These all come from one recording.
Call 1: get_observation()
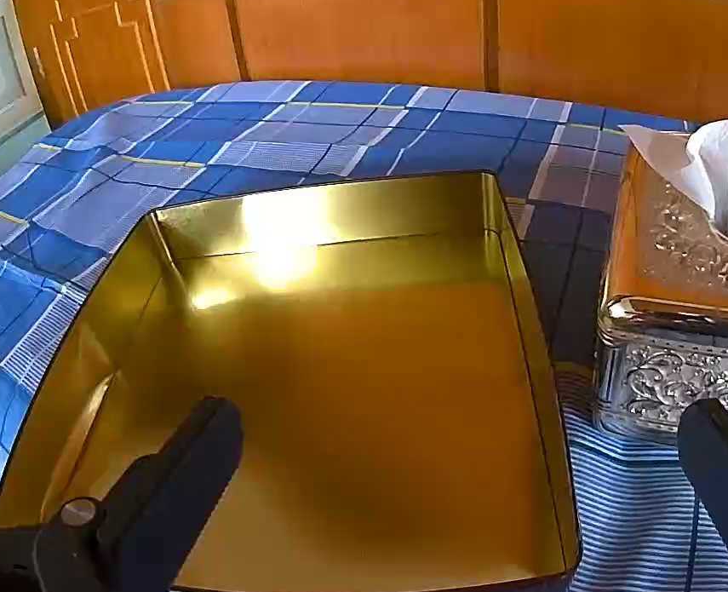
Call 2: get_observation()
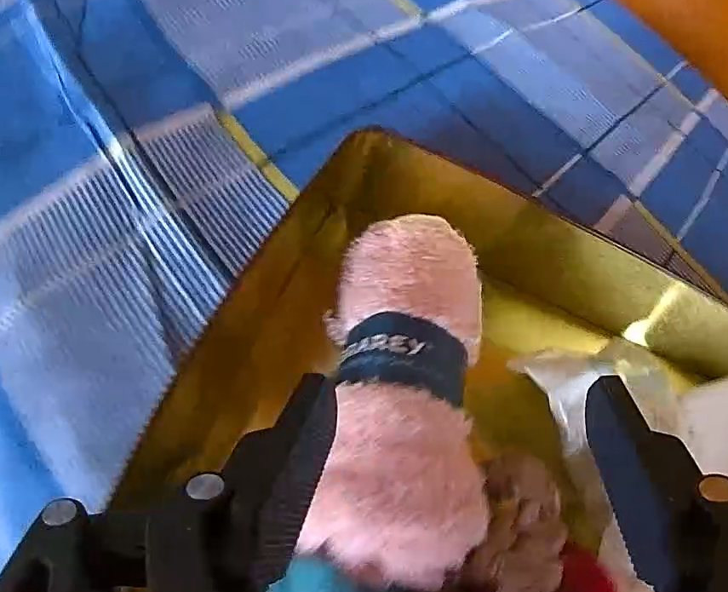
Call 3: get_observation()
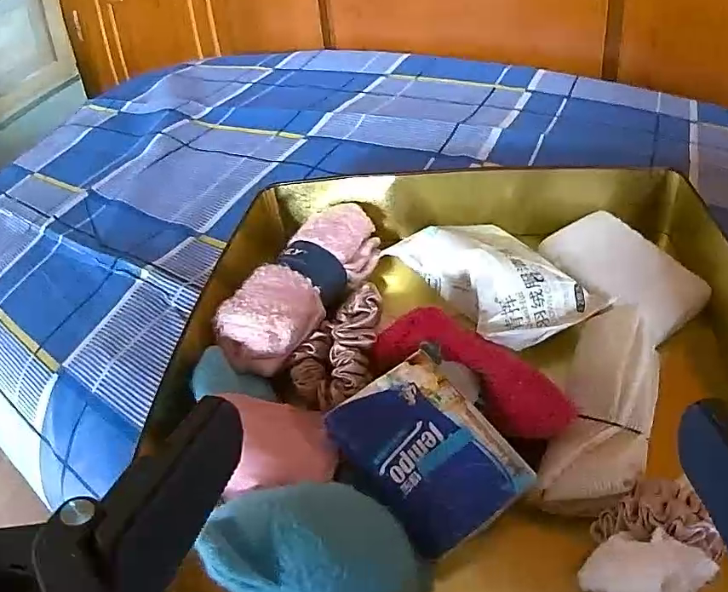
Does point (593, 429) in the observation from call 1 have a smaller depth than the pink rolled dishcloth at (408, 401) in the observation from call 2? no
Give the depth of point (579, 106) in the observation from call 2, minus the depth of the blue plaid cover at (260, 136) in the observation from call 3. -207 millimeters
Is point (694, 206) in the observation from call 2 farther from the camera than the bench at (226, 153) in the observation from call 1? no
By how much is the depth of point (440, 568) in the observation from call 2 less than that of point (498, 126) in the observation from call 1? 370 millimeters
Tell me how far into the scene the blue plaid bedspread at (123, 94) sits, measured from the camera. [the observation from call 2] 229 millimeters
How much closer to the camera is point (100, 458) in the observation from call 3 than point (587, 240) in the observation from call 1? 84 millimeters
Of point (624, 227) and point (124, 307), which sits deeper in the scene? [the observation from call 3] point (124, 307)
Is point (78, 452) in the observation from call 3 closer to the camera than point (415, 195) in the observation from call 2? no
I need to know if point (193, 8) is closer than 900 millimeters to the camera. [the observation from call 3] no
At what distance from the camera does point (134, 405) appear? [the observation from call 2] 174 millimeters
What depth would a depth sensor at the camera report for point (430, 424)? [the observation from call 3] 206 millimeters
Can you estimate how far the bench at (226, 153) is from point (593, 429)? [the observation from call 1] 475 millimeters
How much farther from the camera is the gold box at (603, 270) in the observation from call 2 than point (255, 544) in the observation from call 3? 54 millimeters
